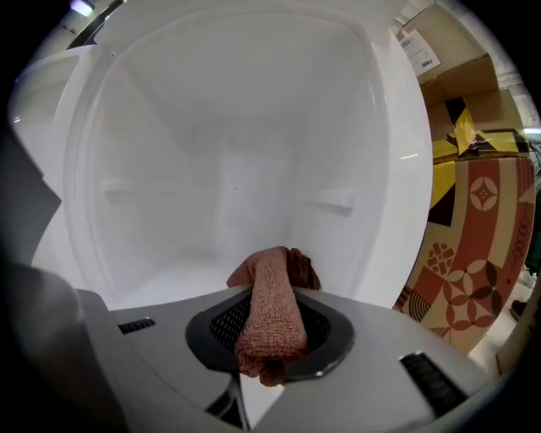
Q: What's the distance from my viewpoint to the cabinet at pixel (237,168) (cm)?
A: About 20.5 cm.
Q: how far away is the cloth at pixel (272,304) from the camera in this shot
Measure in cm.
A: About 6.6 cm.
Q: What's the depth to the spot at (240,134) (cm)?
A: About 19.4 cm.
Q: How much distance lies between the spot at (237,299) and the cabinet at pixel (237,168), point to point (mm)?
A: About 192 mm.
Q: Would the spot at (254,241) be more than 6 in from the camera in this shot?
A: Yes.
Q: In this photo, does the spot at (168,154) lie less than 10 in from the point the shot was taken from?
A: Yes.
